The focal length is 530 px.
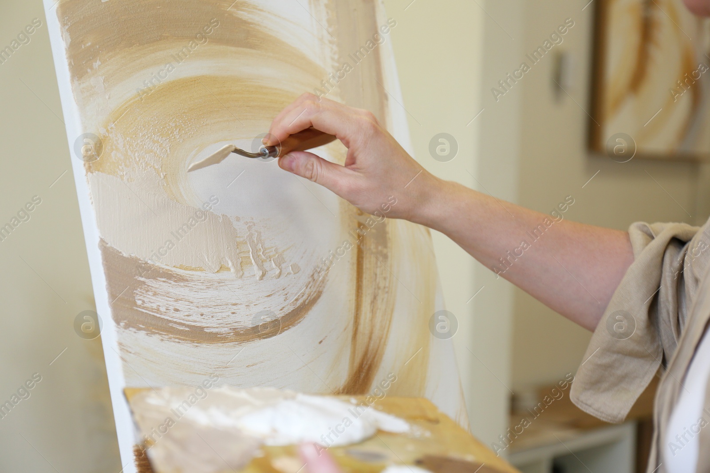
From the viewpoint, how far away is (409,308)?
0.82 meters

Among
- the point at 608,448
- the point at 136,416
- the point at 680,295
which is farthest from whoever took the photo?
the point at 608,448

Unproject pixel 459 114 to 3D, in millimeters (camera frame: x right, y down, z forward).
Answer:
(217, -255, 1104)

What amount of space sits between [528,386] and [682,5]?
4.72ft

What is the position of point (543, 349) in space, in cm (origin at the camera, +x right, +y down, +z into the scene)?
(64, 38, 181)

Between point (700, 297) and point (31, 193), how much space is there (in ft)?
2.45

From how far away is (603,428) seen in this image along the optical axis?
5.20 ft

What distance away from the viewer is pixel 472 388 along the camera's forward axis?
115 centimetres

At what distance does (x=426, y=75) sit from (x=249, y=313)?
25.1 inches

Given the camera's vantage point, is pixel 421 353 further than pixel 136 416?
Yes

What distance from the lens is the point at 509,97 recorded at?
3.72 ft

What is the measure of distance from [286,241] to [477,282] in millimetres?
539

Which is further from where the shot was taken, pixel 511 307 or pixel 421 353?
pixel 511 307

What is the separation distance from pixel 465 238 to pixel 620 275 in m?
0.21

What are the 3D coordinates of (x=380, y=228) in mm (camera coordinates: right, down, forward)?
(38, -13, 807)

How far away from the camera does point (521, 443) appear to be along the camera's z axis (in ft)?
4.72

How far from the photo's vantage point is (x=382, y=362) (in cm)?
78

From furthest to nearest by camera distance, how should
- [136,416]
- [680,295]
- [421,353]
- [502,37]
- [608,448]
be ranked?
[608,448], [502,37], [421,353], [680,295], [136,416]

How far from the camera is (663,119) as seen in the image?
1859 millimetres

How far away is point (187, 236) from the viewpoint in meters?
0.62

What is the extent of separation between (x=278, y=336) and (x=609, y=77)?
5.08 feet

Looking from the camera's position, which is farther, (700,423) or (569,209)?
(569,209)

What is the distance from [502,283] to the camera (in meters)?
1.10
